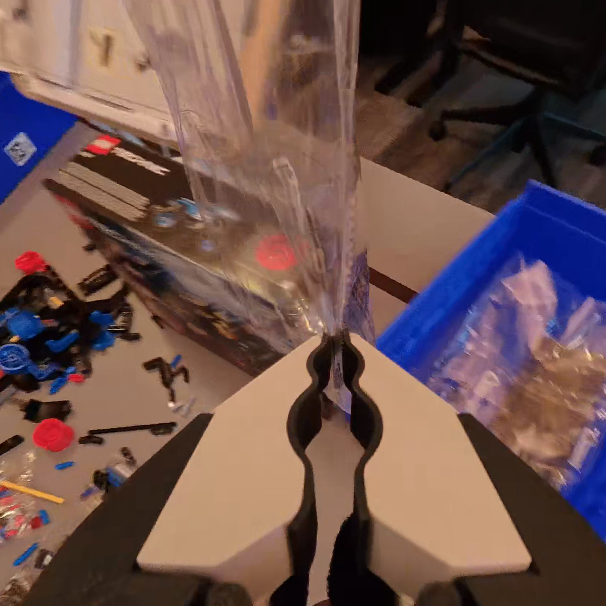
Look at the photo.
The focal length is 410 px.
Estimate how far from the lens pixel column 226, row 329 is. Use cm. 36 cm.
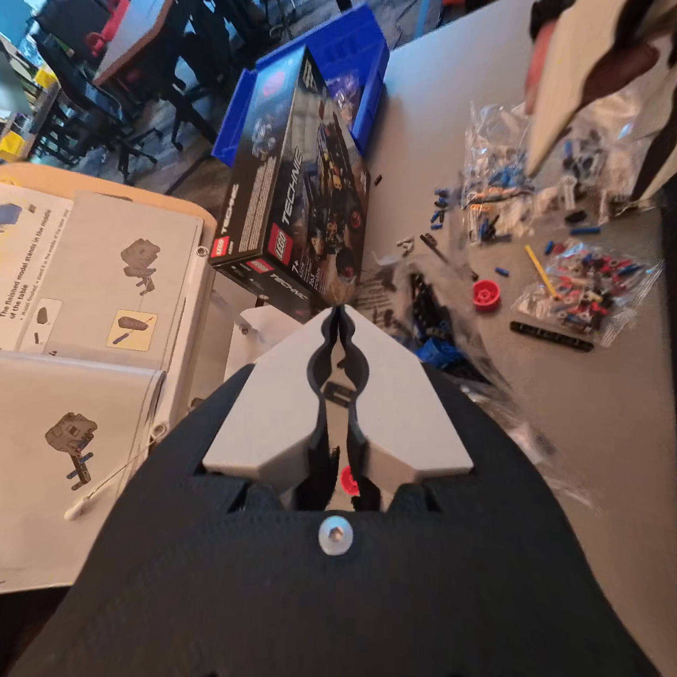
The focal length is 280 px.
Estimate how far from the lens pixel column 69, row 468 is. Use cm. 24 cm.
